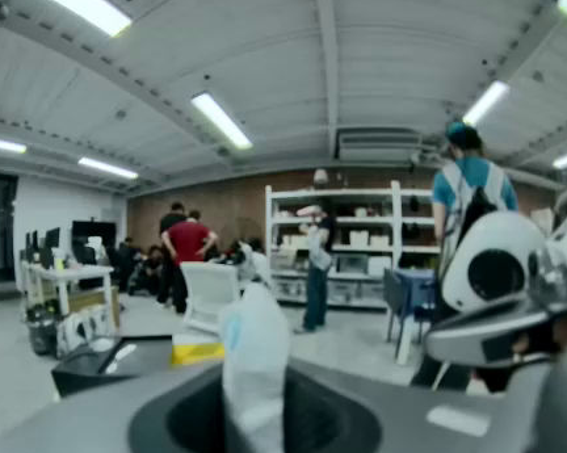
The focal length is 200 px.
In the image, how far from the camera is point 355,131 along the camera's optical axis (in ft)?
9.606

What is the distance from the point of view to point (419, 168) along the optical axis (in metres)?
3.507

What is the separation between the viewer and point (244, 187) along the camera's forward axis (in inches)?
161.52

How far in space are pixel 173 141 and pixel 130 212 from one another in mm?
2923

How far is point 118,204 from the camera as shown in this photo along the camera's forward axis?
4.317 metres

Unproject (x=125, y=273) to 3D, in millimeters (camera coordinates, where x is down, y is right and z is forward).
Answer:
(824, -3004, 2961)

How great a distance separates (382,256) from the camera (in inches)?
126.20

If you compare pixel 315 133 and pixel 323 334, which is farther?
pixel 315 133

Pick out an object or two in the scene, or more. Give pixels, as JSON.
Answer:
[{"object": "crumpled paper", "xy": [256, 356]}]

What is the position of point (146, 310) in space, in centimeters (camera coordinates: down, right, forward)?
(120.8, -201.2, 230.1)

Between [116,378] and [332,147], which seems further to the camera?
[332,147]

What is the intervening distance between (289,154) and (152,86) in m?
2.626

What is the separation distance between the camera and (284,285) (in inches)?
121.32

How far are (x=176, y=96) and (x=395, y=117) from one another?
2934 millimetres

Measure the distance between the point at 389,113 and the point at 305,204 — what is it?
194.7 cm

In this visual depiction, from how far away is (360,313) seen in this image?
2766 millimetres

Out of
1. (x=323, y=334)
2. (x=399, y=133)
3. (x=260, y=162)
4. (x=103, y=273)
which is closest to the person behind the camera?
(x=103, y=273)

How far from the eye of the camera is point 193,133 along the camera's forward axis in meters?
2.754
